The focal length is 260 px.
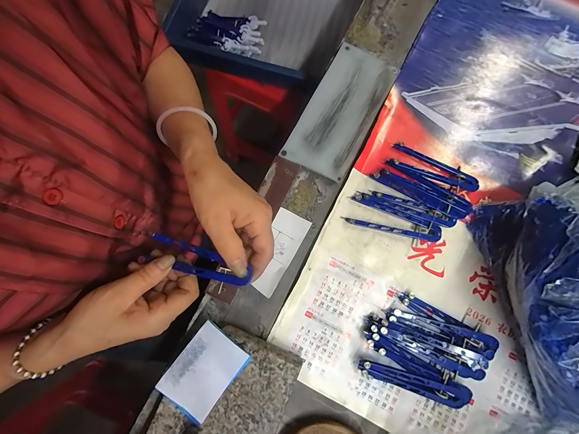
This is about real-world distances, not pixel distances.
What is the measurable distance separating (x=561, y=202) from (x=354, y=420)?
0.336 meters

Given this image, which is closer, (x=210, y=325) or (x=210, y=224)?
(x=210, y=224)

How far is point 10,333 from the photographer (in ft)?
0.817

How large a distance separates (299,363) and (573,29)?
0.632 meters

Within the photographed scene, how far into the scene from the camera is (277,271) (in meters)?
0.340

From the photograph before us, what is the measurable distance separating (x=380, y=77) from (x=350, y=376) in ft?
1.337

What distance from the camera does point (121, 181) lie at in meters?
0.238

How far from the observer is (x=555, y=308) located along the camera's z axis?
0.796ft

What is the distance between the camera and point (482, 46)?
39.8 centimetres

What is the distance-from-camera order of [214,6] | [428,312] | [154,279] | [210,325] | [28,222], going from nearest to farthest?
[28,222] < [154,279] < [210,325] < [428,312] < [214,6]

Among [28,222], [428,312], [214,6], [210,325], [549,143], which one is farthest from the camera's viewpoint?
[214,6]

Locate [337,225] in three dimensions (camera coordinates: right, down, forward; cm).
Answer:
(6.4, 1.2, 35.2)

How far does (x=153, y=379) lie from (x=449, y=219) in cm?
100.0

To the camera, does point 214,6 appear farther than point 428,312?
Yes

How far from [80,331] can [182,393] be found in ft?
0.452

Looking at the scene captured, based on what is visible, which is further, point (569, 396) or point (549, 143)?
point (549, 143)

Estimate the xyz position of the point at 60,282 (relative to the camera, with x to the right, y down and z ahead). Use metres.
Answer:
(-0.194, 0.056, 0.224)

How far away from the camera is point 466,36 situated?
40.2cm

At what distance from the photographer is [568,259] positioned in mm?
255

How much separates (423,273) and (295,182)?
20.7 cm

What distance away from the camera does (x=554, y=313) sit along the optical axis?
9.61 inches

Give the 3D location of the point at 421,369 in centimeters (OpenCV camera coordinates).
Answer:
(15.4, 17.9, 30.7)

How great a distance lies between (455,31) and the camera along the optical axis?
1.331ft
